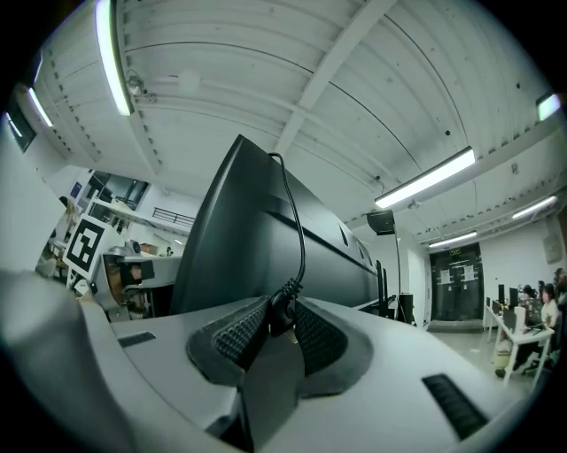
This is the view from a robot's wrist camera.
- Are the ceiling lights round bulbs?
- No, the lit ceiling lights are long, straight tubes or strips.
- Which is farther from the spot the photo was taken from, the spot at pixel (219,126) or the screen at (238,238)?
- the spot at pixel (219,126)
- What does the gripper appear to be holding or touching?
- It appears to have a black cable with a bunched, coiled part between its dark, textured fingers.
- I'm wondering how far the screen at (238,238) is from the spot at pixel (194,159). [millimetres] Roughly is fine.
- approximately 2312 mm
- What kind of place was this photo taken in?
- It was taken indoors in a large office or workshop-like room with desks and a white ceiling.
